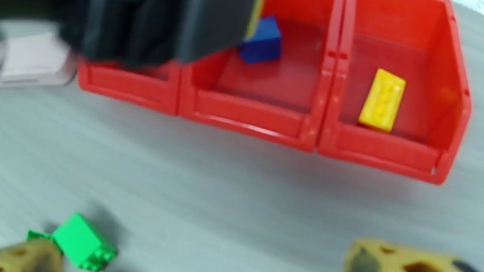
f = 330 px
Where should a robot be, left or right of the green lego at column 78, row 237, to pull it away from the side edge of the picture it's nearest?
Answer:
Right
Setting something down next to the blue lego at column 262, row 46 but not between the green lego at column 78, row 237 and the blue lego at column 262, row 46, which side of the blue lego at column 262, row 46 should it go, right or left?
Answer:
Right
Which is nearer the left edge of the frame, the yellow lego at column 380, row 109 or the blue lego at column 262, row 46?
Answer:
The blue lego
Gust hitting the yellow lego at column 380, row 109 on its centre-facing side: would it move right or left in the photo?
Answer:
Right
